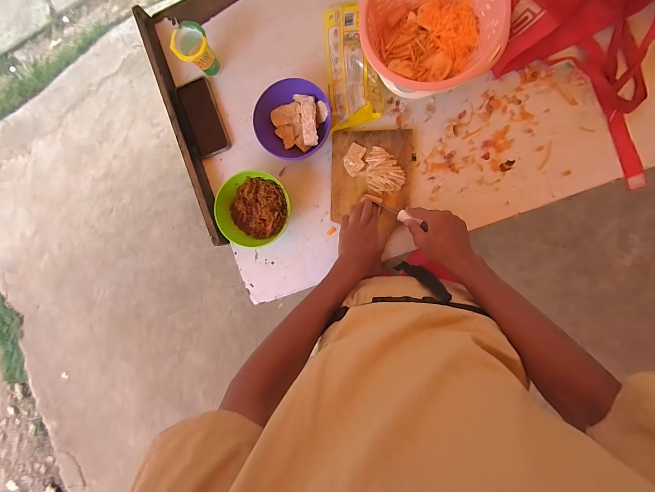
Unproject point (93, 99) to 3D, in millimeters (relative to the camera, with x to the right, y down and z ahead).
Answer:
(-1213, -761, 1558)

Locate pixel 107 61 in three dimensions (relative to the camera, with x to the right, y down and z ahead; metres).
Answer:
(-1.133, -0.949, 1.546)

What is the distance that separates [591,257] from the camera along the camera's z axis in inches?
50.30

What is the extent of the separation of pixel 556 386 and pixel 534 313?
84mm

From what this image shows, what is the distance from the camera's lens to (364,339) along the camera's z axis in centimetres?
34.1

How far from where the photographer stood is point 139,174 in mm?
1562

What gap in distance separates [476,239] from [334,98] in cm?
96.2

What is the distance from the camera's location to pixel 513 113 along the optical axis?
1.937 ft

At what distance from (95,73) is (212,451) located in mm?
2010

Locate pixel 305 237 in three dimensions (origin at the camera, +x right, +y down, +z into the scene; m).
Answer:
(-0.048, -0.019, 0.659)

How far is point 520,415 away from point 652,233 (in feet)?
5.10

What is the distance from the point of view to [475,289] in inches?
16.89

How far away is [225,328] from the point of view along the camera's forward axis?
1509mm

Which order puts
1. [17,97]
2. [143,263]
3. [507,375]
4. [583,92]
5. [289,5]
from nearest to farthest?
[507,375] < [583,92] < [289,5] < [143,263] < [17,97]

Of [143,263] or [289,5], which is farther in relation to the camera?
[143,263]

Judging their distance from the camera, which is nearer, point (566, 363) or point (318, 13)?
point (566, 363)

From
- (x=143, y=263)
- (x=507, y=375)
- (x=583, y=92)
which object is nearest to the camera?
(x=507, y=375)

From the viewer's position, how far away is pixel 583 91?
0.57m

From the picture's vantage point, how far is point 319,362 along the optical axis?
1.038 feet

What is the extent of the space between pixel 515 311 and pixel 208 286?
141.4cm

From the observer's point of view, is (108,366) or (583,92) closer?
(583,92)

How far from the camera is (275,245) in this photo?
0.67m

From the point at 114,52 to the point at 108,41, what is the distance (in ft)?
0.29
